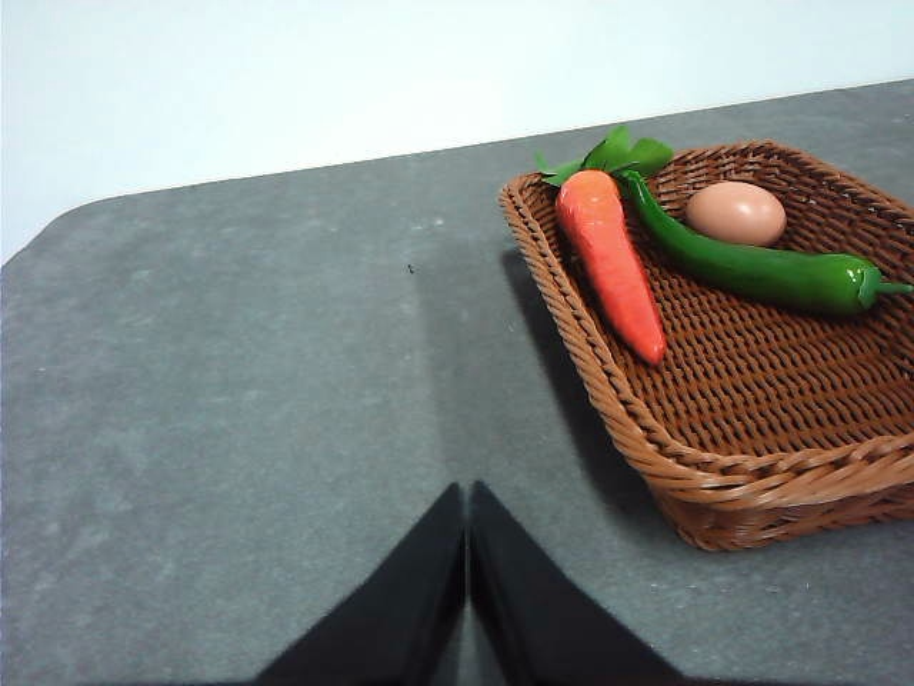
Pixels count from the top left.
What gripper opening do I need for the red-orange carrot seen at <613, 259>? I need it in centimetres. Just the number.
2.9
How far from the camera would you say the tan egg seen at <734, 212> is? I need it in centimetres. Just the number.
39.4
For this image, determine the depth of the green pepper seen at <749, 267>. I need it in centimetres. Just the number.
35.9
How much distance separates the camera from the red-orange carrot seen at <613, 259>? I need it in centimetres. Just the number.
35.5
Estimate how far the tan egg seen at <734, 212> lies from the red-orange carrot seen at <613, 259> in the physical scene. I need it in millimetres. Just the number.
96
